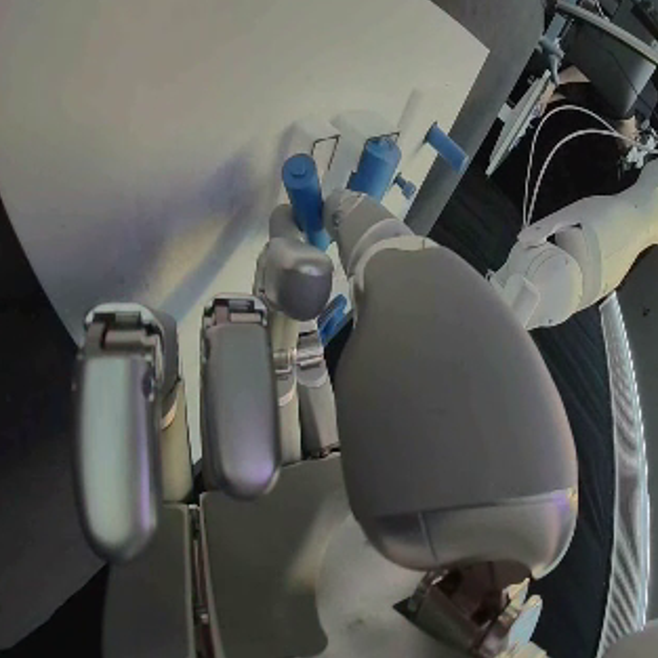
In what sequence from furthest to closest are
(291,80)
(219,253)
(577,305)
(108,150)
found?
1. (577,305)
2. (219,253)
3. (291,80)
4. (108,150)

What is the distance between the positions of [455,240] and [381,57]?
155.0cm

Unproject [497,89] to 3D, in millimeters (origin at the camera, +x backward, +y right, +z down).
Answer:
(-356, 287, -323)

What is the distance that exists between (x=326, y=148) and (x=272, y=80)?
40mm

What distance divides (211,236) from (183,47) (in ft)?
0.228

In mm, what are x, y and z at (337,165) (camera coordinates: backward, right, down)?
(-137, 4, -68)

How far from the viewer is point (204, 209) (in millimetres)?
108

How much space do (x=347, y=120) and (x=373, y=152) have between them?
0.019 meters

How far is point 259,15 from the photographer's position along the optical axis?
6.7 cm

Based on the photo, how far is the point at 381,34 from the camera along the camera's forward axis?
10.9 cm

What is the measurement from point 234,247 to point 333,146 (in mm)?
64

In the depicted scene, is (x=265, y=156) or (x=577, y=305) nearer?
(x=265, y=156)

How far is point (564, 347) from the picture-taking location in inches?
56.80

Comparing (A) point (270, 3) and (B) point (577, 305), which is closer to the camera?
(A) point (270, 3)

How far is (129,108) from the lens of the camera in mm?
59

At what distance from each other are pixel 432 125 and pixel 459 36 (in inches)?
2.75

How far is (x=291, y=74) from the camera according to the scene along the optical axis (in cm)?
9.3

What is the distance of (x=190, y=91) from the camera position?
70 mm

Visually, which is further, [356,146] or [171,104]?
[356,146]

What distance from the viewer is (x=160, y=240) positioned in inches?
3.91

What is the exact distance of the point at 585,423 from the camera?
1206mm

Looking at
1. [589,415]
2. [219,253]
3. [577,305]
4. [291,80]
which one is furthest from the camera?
[589,415]

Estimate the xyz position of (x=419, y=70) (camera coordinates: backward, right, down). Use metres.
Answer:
(-0.152, 0.061, -0.140)
